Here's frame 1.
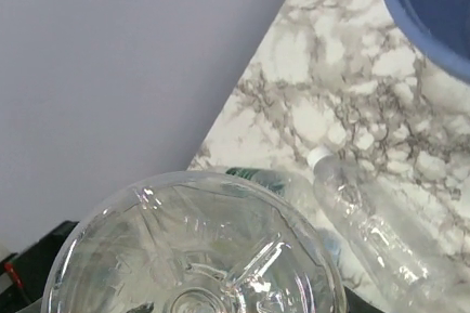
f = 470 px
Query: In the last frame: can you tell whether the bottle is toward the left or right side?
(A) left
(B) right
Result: B
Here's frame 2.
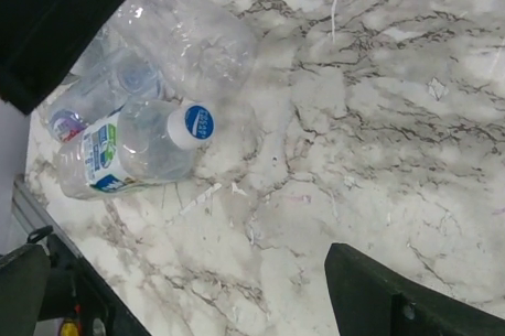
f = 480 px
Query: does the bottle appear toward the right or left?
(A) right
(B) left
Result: B
